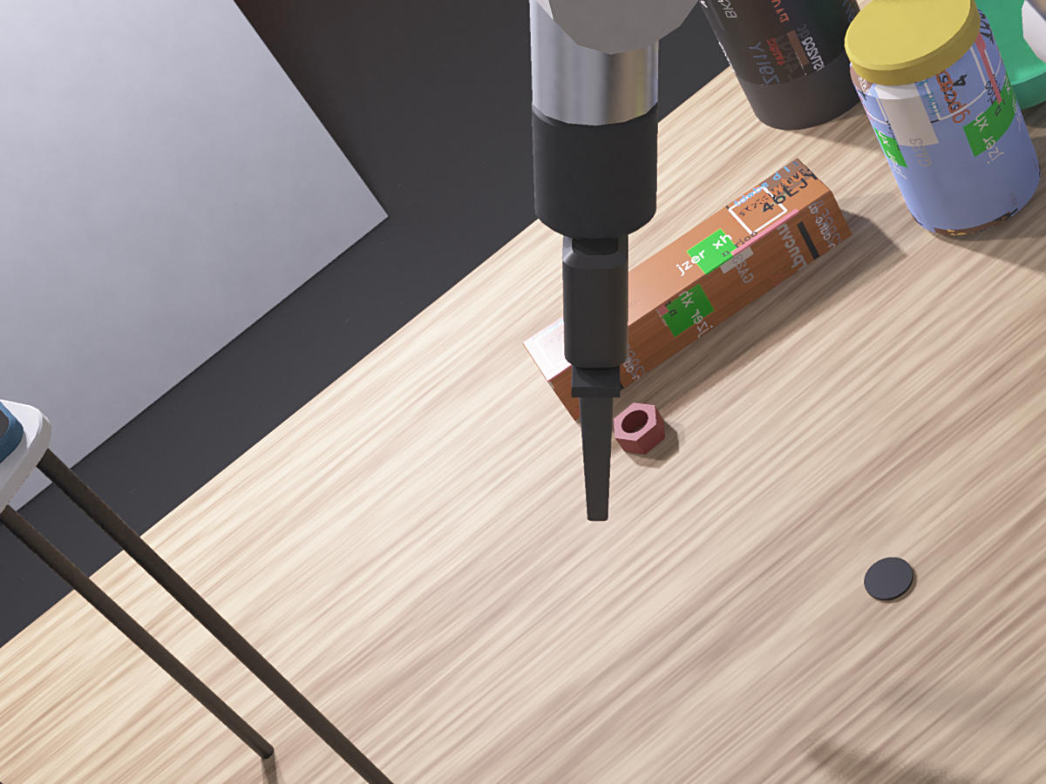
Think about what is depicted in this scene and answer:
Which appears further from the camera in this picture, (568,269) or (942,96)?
(942,96)

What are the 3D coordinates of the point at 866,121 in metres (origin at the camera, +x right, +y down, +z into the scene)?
(0.215, -0.170, 1.103)

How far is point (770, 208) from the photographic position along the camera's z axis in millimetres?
1031

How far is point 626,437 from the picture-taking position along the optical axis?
1.00m

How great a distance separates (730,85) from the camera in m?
1.19

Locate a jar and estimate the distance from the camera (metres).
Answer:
[943,111], 0.929 metres

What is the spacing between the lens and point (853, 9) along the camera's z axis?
3.591ft

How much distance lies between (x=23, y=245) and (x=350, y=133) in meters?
0.57

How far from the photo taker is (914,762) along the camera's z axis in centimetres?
80.3

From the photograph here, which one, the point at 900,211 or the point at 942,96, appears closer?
the point at 942,96

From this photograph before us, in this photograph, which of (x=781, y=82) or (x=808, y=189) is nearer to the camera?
(x=808, y=189)

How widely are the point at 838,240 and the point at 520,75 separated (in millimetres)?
1460

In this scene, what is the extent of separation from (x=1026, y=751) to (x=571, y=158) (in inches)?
13.08

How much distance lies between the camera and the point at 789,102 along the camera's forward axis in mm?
1111

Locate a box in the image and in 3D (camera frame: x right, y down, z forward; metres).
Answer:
(711, 273), at (0.110, -0.069, 1.022)

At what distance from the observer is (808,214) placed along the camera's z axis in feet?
3.35

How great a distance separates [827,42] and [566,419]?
0.28 m

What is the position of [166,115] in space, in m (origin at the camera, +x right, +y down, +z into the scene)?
(-0.436, -0.338, 2.152)

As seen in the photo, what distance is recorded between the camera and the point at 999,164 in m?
0.96
